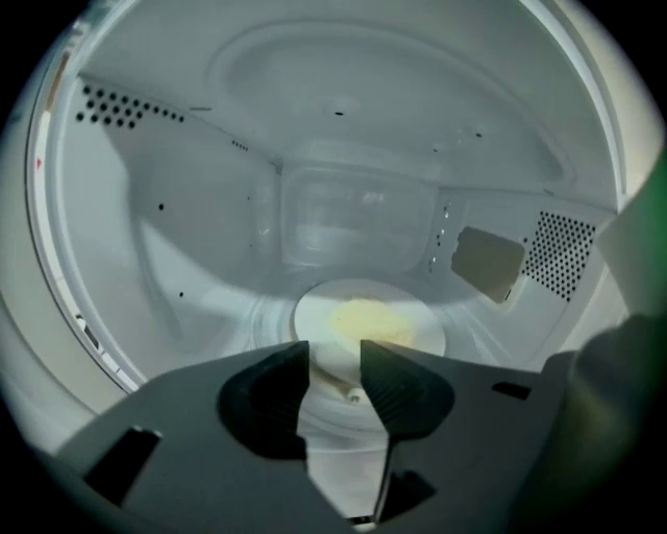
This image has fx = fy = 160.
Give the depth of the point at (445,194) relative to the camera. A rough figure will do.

It's 28 cm away.

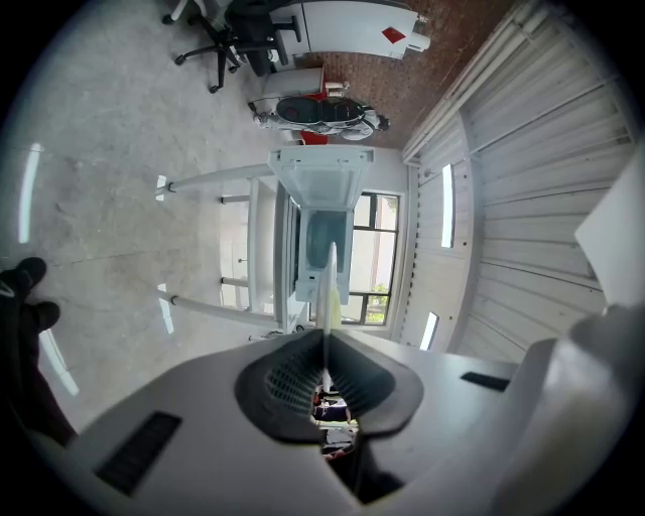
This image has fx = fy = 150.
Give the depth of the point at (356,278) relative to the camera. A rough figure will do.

It's 345 cm away.

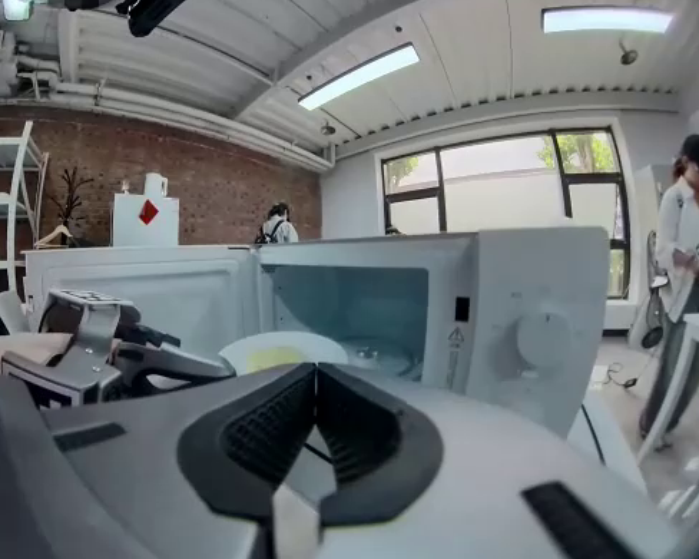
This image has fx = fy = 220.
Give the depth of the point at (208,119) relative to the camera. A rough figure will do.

It's 148 cm away.

